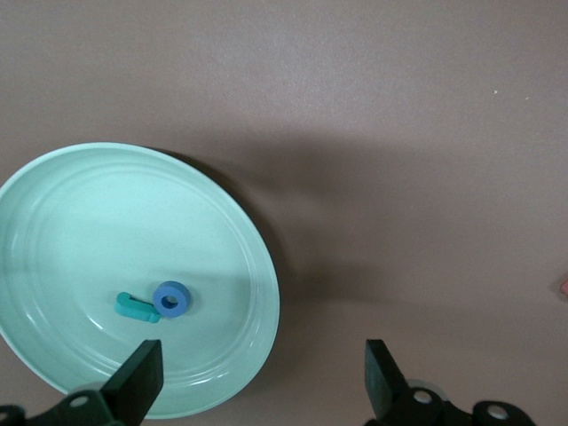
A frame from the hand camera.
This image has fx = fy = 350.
Would you say the green plate at 253,266 is left or right of the gripper? Use a full sentence.

The green plate at 253,266 lies to the gripper's left.

Check the wrist cam and decide if the hand goes up or down to aim at the green plate at 253,266. Use a full sentence.

In the gripper's camera frame, the direction toward the green plate at 253,266 is up.

